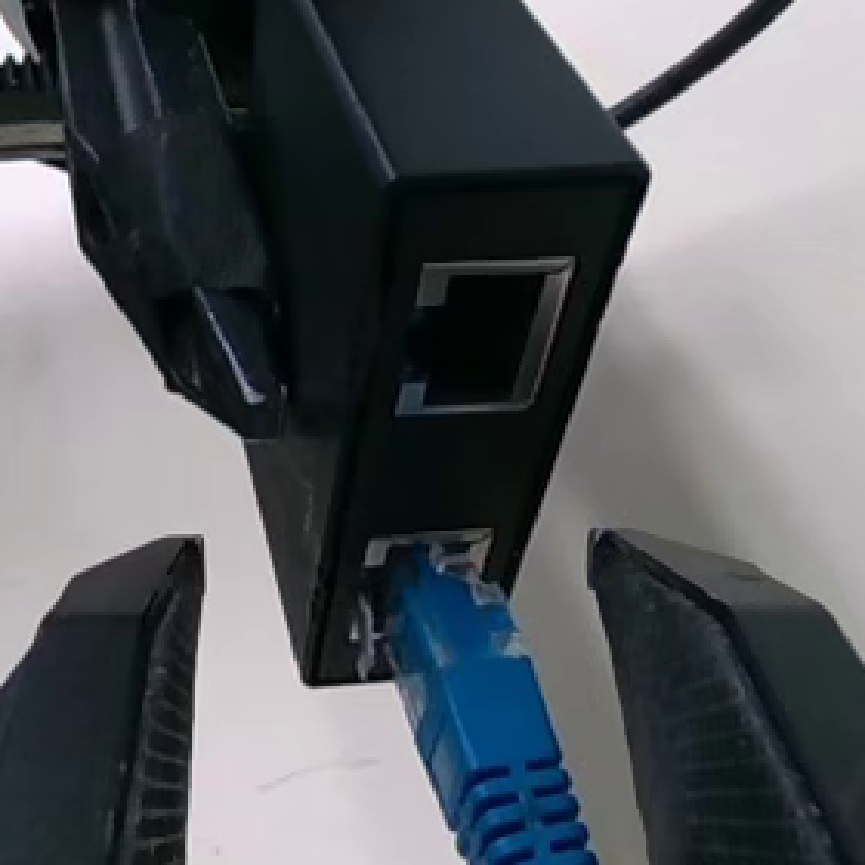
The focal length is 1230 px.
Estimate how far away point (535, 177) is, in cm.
9.4
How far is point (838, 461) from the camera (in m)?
0.229
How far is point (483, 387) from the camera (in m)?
0.107
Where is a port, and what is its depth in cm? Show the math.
Location: (486, 316)
Edges: (407, 326), (551, 346)
Span in the image = √((551 - 407)² + (346 - 326)²) = 145 px
Actual span ≈ 1.3 cm
Distance = focal length × actual span / span in the image = 1230 × 1.3 / 145 = 11.0 cm
